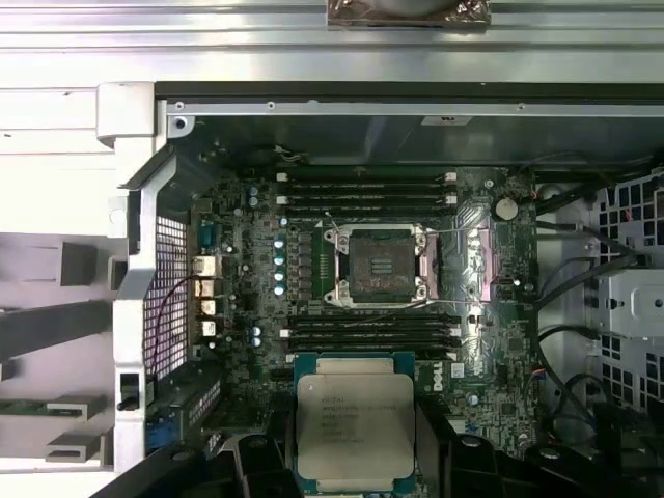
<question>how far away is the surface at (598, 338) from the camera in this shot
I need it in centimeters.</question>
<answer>37.7 centimeters</answer>
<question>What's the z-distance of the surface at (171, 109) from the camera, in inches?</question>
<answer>8.8 inches</answer>
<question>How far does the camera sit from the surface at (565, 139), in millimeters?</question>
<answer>300 millimeters</answer>
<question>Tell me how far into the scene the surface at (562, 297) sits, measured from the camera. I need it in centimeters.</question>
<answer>38.8 centimeters</answer>
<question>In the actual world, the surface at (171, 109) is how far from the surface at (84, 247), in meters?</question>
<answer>0.214 meters</answer>
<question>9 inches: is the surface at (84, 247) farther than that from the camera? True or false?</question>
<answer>true</answer>
